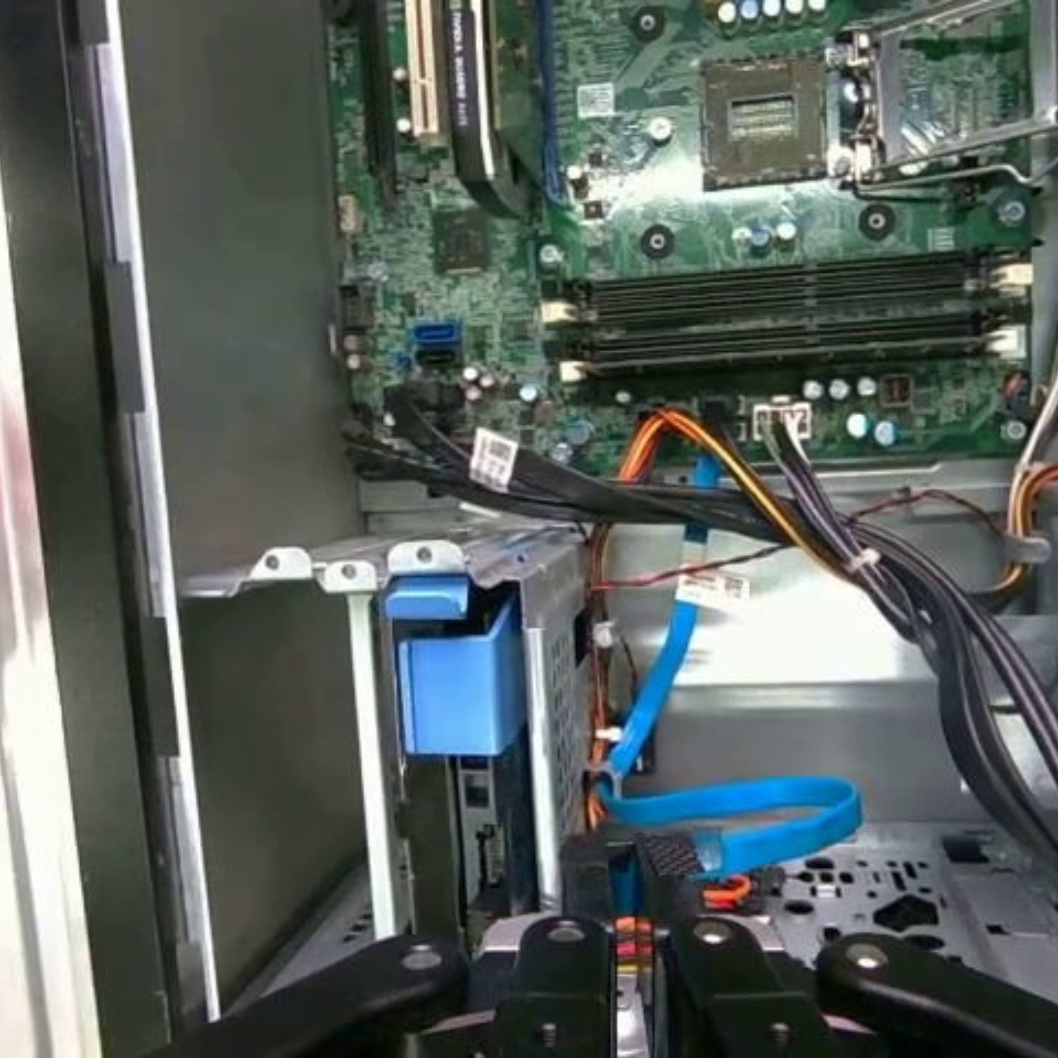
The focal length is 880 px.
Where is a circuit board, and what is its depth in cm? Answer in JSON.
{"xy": [697, 122], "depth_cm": 30.5}
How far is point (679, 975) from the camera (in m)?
0.10
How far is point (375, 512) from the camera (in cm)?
35.3
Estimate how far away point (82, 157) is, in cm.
17.9
